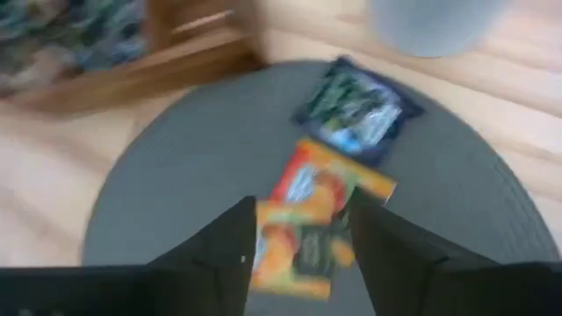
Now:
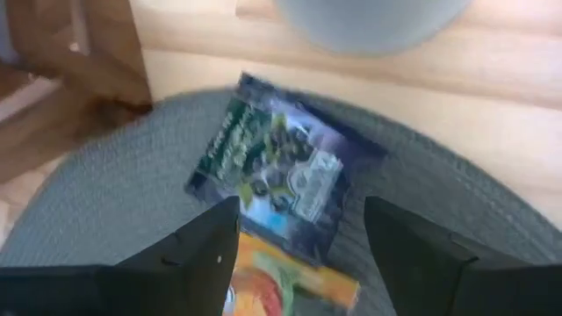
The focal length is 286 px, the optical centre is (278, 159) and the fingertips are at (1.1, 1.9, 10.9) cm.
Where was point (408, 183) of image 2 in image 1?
[434, 131]
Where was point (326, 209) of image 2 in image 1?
[384, 137]
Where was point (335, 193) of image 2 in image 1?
[390, 130]
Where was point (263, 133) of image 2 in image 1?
[352, 91]
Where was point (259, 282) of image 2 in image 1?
[334, 179]
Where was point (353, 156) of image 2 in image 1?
[406, 111]
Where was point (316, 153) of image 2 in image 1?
[385, 105]
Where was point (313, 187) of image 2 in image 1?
[379, 125]
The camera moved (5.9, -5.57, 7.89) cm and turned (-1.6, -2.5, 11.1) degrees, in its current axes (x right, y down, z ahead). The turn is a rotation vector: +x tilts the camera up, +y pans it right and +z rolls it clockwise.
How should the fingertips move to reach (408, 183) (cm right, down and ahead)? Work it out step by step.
In image 1: (434, 131)
Lens distortion: small
Corrected for the turn = (434, 131) rotated by (1.6, 2.5, -11.1) degrees = (442, 91)
Shift in y = 91 - 183 = -92 px
Pixels from centre = 91 - 159 = -68 px
Depth = (focal length × move down - pixels from centre × move ahead) / shift = (286 × (-5.57) - (-68) × 7.89) / (-92) = (-1593.02 - (-536.52)) / (-92) = -1056.5 / (-92) = 11.5 cm
Right of the camera = (x - centre x) × depth / focal length = (408 - 278) × 11.5 / 286 = 5.2 cm
Down from the camera = (y - centre y) × depth / focal length = (183 - 159) × 11.5 / 286 = 1.0 cm
Offset = (right, down, depth) - fingertips = (5.2, 1.0, 11.5) - (1.1, 1.9, 10.9) = (4.1, -0.9, 0.6) cm
Between the fingers? maybe
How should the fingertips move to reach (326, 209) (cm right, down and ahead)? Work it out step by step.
In image 1: (384, 137)
Lens distortion: small
Corrected for the turn = (384, 137) rotated by (1.6, 2.5, -11.1) degrees = (392, 107)
Shift in y = 107 - 209 = -102 px
Pixels from centre = 107 - 159 = -52 px
Depth = (focal length × move down - pixels from centre × move ahead) / shift = (286 × (-5.57) - (-52) × 7.89) / (-102) = (-1593.02 - (-410.28)) / (-102) = -1182.74 / (-102) = 11.6 cm
Right of the camera = (x - centre x) × depth / focal length = (326 - 278) × 11.6 / 286 = 1.9 cm
Down from the camera = (y - centre y) × depth / focal length = (209 - 159) × 11.6 / 286 = 2.0 cm
Offset = (right, down, depth) - fingertips = (1.9, 2.0, 11.6) - (1.1, 1.9, 10.9) = (0.8, 0.1, 0.7) cm
Between the fingers? maybe
